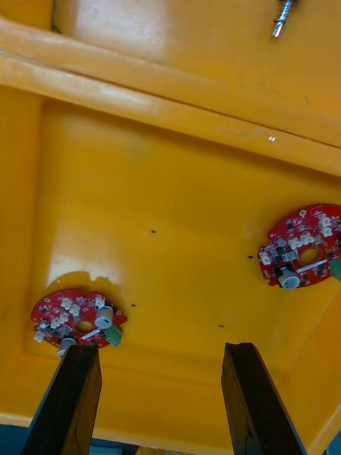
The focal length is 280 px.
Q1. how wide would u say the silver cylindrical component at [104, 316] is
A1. 0.6 in

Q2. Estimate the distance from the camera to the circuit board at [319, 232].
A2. 9.4 in

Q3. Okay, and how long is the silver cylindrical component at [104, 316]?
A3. 0.8 in

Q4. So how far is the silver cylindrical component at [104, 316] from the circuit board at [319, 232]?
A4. 8.1 in

